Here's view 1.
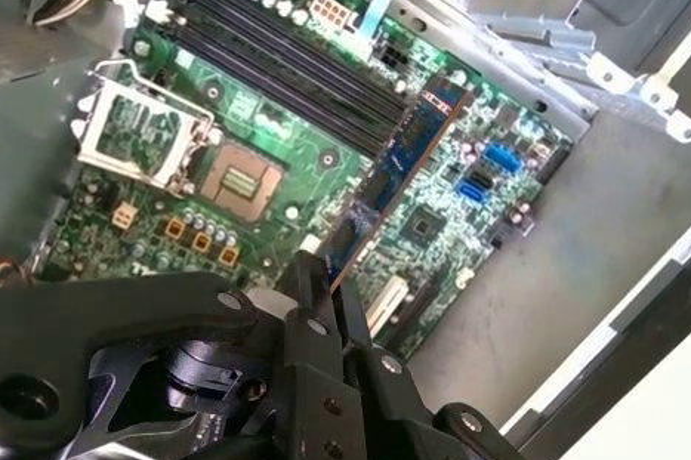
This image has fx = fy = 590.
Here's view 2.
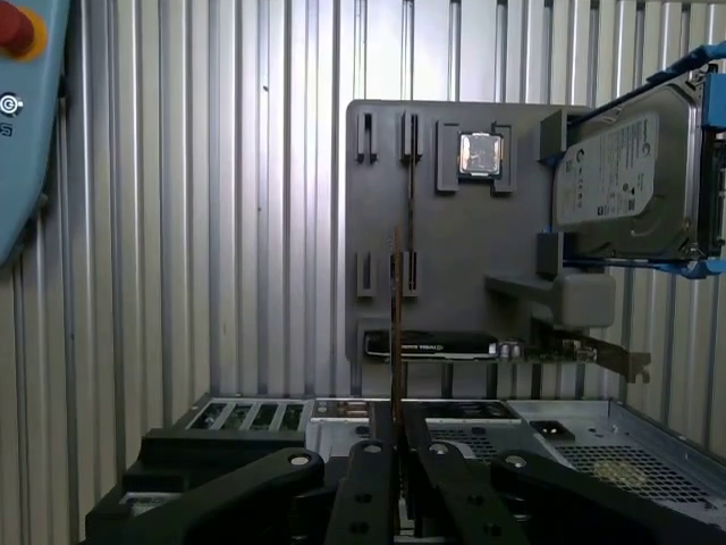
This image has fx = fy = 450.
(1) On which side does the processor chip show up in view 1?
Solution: left
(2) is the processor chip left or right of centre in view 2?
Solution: right
